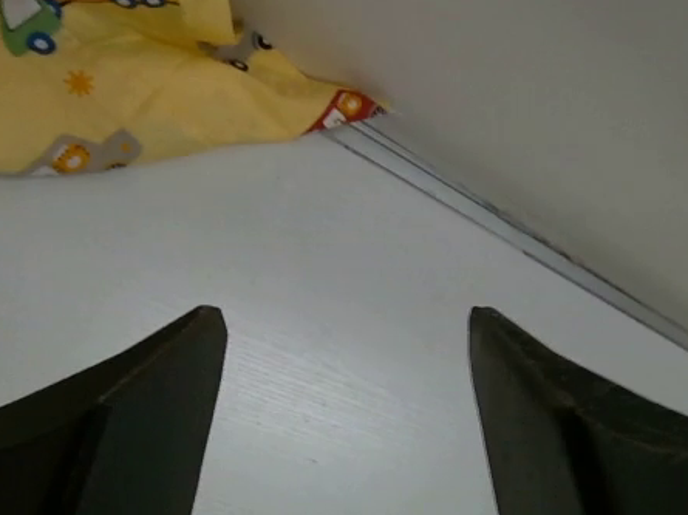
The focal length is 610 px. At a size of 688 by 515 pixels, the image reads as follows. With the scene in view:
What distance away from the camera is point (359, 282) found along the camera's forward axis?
53.6 cm

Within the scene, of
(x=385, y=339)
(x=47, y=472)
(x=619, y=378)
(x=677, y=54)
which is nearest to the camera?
(x=47, y=472)

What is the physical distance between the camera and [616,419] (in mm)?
76

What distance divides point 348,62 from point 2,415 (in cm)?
47.7

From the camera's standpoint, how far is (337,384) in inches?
19.69

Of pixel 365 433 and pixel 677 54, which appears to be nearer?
pixel 677 54

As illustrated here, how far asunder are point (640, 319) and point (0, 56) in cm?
70.5

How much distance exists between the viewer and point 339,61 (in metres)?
0.52

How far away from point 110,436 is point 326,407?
41.6 cm

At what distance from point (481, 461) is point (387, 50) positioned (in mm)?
373

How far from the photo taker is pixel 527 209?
25.27 inches

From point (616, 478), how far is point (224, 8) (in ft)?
1.50

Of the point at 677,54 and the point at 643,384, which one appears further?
the point at 643,384

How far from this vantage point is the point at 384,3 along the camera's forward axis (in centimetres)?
45.3

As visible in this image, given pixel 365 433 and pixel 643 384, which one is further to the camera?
pixel 643 384

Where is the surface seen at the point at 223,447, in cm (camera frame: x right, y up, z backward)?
(-8.7, -13.8, -44.2)

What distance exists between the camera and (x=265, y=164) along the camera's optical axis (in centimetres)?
51.9

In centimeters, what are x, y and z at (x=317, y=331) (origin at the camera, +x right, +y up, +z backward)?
(-2.1, -6.1, -50.3)

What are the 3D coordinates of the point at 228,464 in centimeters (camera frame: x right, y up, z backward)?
(-8.3, -14.9, -44.0)

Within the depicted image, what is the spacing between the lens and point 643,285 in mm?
709

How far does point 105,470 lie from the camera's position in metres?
0.08

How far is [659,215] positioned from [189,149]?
455mm

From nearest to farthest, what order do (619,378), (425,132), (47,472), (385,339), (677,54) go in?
(47,472)
(677,54)
(385,339)
(425,132)
(619,378)
